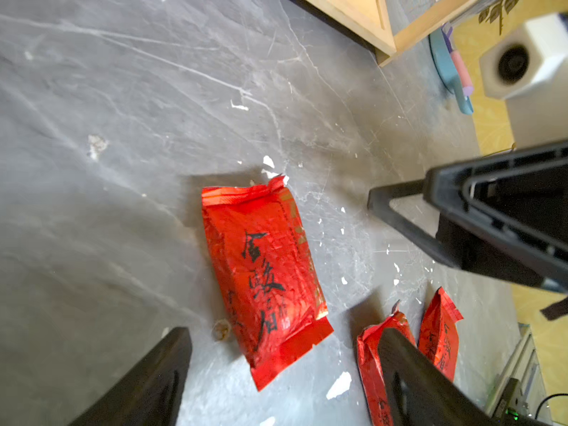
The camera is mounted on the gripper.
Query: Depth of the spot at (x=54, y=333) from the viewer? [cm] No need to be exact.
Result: 9
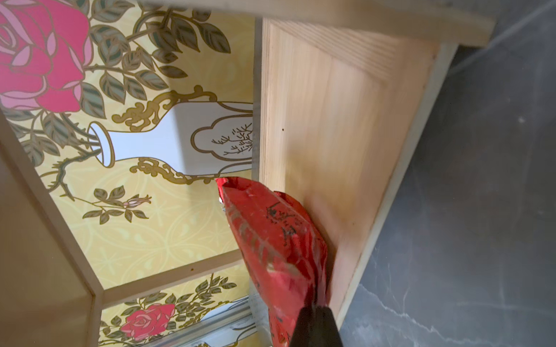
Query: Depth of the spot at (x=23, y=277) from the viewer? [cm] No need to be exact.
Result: 19
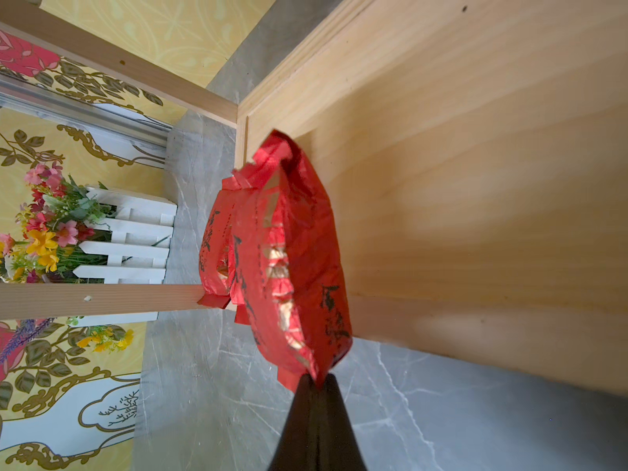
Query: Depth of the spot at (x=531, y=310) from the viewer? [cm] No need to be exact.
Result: 8
